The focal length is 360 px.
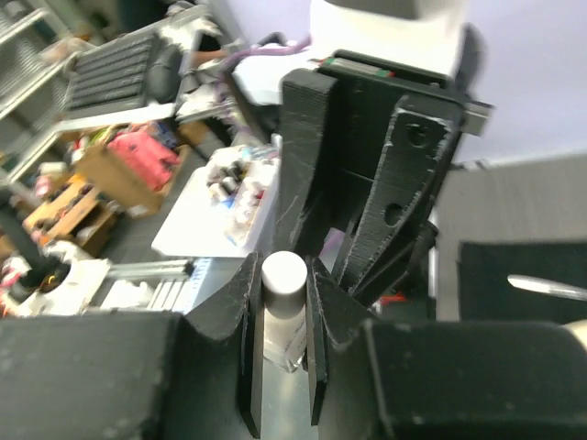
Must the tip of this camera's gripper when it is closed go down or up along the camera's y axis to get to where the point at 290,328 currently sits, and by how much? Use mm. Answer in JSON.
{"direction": "down", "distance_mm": 24}

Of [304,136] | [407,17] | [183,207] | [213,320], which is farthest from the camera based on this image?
[183,207]

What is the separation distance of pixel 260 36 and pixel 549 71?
469 millimetres

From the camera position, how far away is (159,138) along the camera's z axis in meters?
2.489

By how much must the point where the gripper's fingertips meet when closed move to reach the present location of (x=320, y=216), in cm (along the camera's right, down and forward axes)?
(1.5, -1.9, 2.1)

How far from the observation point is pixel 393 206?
0.142m

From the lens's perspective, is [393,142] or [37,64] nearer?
[393,142]

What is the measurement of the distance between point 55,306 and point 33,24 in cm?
305.7

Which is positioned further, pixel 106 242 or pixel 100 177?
pixel 106 242

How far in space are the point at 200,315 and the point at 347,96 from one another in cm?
10.4

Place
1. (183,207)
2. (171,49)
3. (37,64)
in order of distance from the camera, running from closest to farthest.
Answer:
1. (171,49)
2. (183,207)
3. (37,64)

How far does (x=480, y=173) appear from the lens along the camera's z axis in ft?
2.093

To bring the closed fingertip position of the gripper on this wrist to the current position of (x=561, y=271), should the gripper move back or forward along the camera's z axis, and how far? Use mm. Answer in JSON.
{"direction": "forward", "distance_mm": 323}

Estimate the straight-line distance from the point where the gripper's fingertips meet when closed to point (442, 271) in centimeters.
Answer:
46.1

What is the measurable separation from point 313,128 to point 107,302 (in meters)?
0.826

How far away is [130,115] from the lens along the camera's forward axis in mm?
600

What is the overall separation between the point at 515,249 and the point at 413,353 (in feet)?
1.890

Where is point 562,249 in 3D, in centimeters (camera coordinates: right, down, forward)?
(36.9, 4.2, 49.0)

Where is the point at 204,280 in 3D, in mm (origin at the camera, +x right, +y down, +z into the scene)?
(-187, 128, 746)

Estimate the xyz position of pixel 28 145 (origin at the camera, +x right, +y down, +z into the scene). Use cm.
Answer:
(-216.3, -60.4, 289.0)

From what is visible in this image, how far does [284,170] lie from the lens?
157 mm

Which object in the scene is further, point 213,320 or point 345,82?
point 345,82

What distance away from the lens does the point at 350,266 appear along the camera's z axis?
0.149 meters

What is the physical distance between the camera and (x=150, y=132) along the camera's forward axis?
2430 mm

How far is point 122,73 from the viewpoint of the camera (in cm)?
63.2

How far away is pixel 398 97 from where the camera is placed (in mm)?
135

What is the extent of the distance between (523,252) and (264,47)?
0.451 metres
